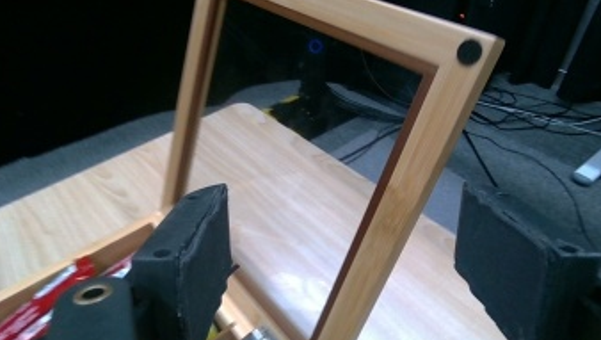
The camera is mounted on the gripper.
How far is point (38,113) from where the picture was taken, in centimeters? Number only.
117.8
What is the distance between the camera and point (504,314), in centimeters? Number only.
7.8
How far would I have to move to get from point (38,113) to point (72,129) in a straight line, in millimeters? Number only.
109
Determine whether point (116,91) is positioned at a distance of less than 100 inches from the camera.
yes
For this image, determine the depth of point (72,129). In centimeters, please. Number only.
126.8
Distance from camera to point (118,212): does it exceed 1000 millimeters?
no
